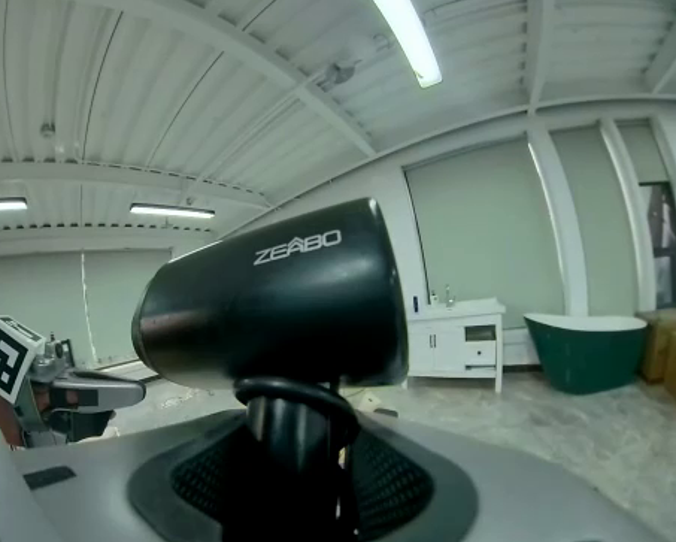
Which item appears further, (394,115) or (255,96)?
(394,115)

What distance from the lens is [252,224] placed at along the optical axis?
13.012ft

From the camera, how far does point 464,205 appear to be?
8.010ft

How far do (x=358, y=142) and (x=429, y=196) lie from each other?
101.8cm

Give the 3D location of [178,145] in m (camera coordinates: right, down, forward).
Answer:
(-1.549, -1.332, 1.832)

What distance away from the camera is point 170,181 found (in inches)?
86.76

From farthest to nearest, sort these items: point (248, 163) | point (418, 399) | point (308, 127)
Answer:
point (248, 163)
point (308, 127)
point (418, 399)

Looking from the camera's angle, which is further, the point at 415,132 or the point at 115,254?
the point at 115,254

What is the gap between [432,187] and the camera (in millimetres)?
2622

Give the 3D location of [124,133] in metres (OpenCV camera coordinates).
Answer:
(-1.825, -1.325, 1.360)

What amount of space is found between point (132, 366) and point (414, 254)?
4.67m

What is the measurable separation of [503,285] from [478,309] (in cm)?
65.5

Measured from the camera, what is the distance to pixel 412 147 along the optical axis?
2.61 metres

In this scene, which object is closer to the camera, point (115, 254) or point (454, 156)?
point (454, 156)

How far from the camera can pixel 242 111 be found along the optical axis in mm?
1735

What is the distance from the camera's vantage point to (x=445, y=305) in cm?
241.8

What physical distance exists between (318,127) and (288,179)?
1093 mm

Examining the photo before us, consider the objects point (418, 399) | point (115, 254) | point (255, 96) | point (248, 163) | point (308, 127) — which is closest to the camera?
point (255, 96)

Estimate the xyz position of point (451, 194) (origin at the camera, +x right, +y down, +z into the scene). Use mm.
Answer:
(1315, -893, 2515)

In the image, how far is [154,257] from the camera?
350.3cm

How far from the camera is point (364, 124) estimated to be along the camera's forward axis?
7.627 ft

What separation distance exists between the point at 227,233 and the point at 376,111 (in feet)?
11.41

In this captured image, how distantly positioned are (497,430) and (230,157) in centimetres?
355.2
